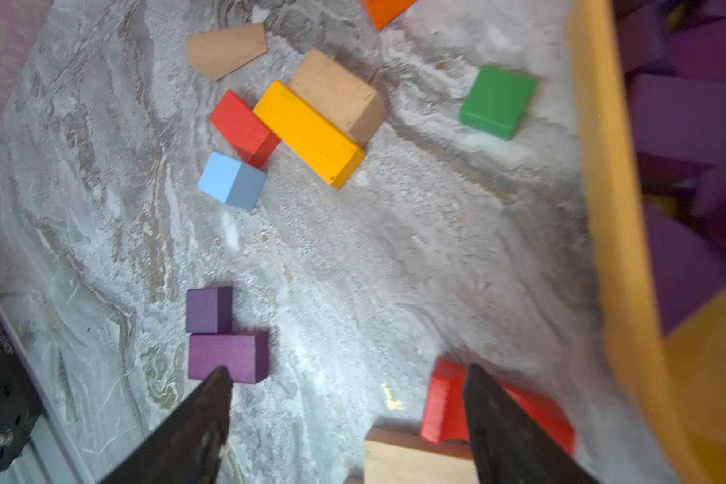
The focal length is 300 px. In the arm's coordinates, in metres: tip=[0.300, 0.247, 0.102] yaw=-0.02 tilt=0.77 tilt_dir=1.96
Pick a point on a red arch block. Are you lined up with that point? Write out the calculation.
Red arch block: at (447, 403)
Spot straight below the gripper: (398, 339)
Error right in the image ≈ 0.026 m
Error up in the image ≈ -0.020 m
Image right, in the arm's axes = (cos(yaw), sin(yaw)) = (cos(-0.02), sin(-0.02)) = (1.000, -0.020)
Image up, in the arm's axes = (-sin(yaw), cos(yaw)) = (0.020, 1.000)
Move = error right * image right + error up * image up = 0.026 * (1.000, -0.020) + (-0.020) * (0.020, 1.000) = (0.026, -0.021) m
Goal = tip + move = (0.300, 0.247) + (0.026, -0.021) = (0.326, 0.226) m
Length of the move = sqrt(0.026^2 + (-0.021)^2) = 0.033 m
Lined up (within 0.02 m)? 0.033 >= 0.02, so no
